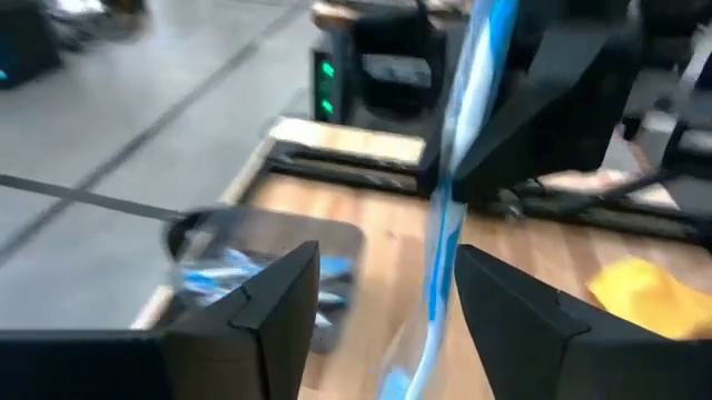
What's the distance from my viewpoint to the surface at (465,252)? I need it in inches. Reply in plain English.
The depth of the surface at (465,252) is 3.9in.
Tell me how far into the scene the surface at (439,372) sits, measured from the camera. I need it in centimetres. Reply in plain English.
The range from the camera to the surface at (439,372) is 39.7cm.
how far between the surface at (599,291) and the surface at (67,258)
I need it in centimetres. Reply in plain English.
The surface at (67,258) lies at a distance from the surface at (599,291) of about 188.7cm.
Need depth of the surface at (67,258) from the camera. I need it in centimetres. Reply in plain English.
Seen from the camera, the surface at (67,258) lies at a depth of 152.3cm.
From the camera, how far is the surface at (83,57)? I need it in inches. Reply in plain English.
In camera coordinates, the surface at (83,57) has a depth of 118.3in.
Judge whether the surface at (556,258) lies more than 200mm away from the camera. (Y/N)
Y
